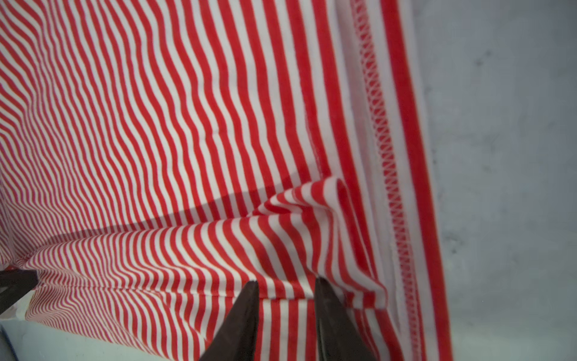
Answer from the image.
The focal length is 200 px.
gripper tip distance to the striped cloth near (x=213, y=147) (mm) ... 75
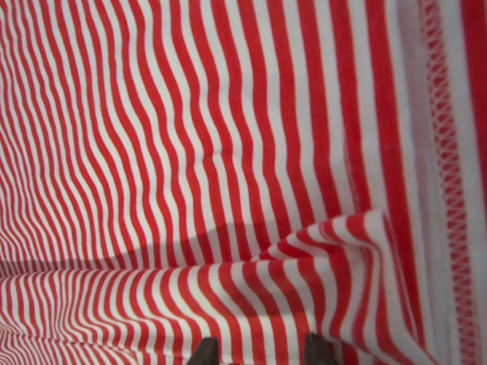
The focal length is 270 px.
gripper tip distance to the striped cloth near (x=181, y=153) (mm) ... 79
